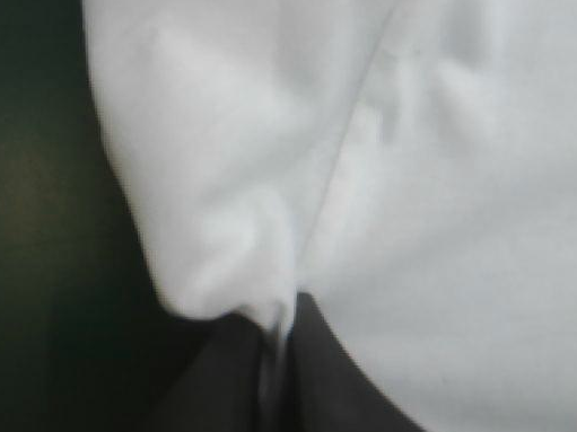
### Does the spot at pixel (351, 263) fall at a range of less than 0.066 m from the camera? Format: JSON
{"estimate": false}

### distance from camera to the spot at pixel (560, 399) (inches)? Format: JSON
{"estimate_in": 4.9}

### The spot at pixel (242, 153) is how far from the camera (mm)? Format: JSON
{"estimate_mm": 110}

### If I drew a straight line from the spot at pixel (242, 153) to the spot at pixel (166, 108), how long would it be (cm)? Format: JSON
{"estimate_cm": 1.7}

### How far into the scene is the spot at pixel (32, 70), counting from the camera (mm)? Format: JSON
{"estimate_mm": 105}

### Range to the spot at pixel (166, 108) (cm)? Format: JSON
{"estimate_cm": 10.7}

